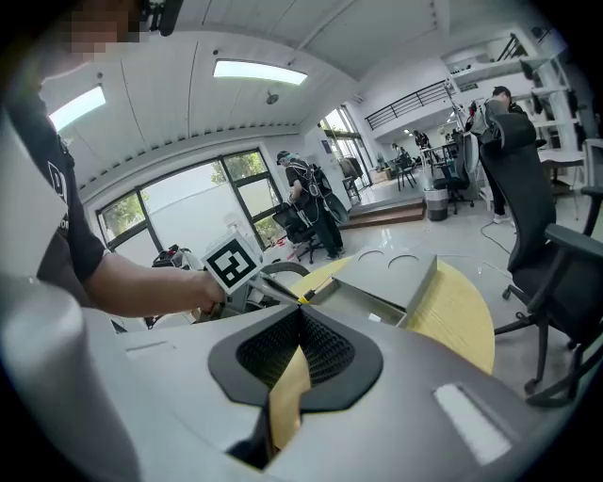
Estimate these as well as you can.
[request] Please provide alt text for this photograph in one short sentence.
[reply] A wide-angle view from a gripper shows a bright indoor workspace with people, office chairs and a round table.
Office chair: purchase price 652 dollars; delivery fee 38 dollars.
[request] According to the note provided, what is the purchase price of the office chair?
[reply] 652 dollars
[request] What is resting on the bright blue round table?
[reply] The round table is yellow; a grey box-like object rests on it.
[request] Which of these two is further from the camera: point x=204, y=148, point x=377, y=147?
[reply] Point x=377, y=147
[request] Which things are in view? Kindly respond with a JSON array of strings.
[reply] ["people", "office chairs", "round yellow table", "grey box-like object", "black-and-white square marker", "gripper", "windows", "ceiling lights", "railing", "bin"]
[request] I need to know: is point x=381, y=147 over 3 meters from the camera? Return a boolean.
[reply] True
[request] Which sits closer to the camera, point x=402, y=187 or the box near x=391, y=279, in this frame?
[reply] The box near x=391, y=279
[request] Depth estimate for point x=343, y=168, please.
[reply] Approximately 4.23 meters
